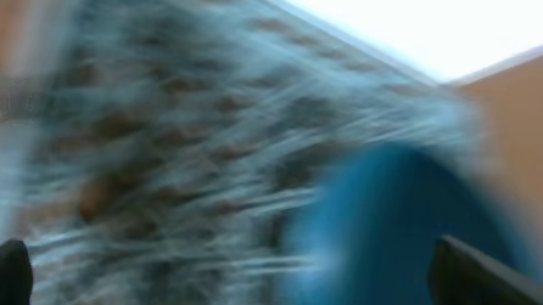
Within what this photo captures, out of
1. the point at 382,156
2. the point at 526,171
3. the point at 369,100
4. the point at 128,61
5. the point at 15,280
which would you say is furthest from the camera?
the point at 526,171

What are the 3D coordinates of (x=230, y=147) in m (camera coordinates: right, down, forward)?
(-0.039, -0.005, 0.374)

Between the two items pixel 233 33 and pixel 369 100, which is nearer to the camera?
pixel 233 33

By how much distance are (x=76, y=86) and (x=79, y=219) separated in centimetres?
10.7

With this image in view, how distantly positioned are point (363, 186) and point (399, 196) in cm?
2.6

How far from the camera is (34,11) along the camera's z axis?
0.309 meters

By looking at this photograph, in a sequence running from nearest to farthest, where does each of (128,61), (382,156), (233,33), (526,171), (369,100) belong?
(382,156)
(128,61)
(233,33)
(369,100)
(526,171)

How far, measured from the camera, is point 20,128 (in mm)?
275

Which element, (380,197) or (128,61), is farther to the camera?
(128,61)

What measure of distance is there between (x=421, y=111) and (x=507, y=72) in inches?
10.21

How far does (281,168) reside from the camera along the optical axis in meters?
0.380

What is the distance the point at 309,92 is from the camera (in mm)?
393

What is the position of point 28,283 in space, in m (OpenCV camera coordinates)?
(-0.056, 0.031, 0.088)

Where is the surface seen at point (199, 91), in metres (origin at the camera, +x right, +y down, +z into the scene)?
(-0.069, -0.058, 0.371)

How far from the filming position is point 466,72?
2.098ft

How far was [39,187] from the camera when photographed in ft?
0.901

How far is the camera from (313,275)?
0.319 m

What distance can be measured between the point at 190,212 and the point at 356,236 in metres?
0.138

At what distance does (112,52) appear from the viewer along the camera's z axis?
32.8 centimetres

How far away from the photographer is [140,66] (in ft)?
1.121

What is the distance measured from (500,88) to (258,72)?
444 millimetres

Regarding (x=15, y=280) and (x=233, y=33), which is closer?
(x=15, y=280)

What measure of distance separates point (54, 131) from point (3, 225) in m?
0.075
